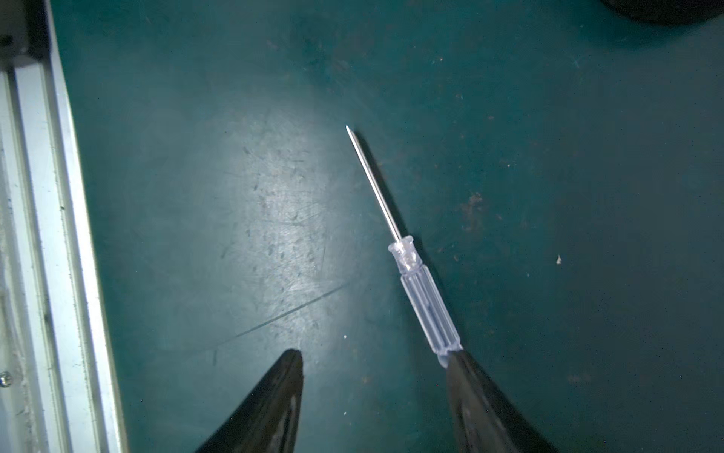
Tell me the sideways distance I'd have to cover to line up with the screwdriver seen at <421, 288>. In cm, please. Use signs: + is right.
+3.2
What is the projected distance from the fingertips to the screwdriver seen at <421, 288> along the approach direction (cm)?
6.7
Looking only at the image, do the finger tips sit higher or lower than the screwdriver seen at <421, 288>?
lower
